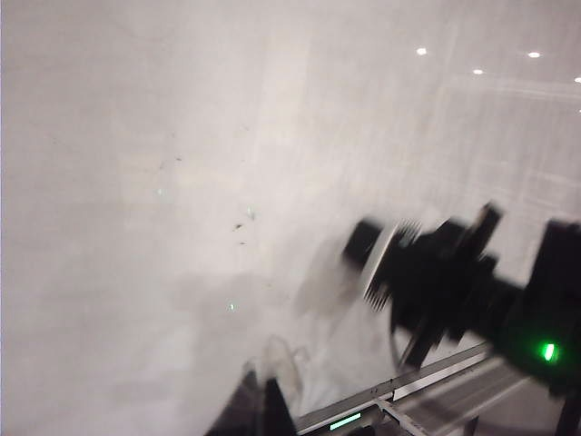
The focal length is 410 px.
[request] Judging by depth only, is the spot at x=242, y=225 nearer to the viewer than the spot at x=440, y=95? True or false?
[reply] True
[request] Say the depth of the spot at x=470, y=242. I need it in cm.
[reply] 33.4
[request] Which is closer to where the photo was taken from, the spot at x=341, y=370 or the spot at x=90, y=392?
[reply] spot at x=90, y=392
